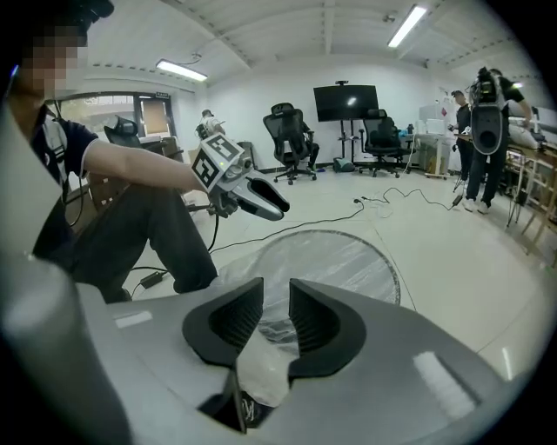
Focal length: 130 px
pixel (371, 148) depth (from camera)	62 inches
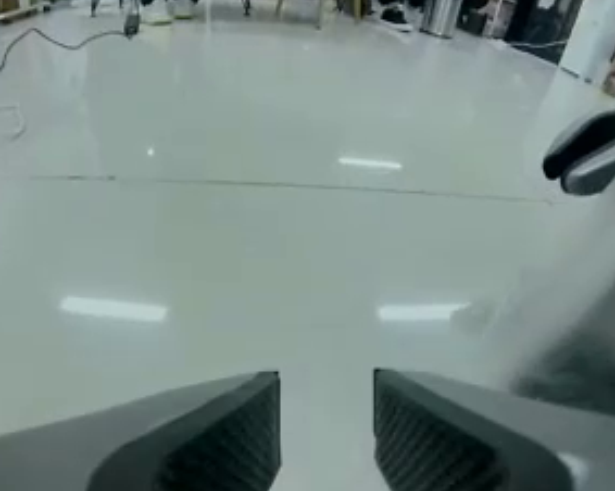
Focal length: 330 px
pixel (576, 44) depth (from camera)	75 inches
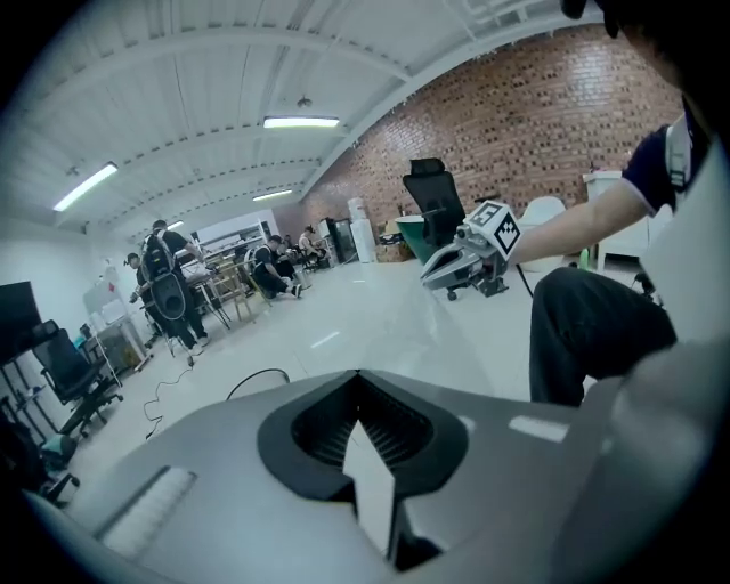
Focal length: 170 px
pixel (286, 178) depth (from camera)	173 inches
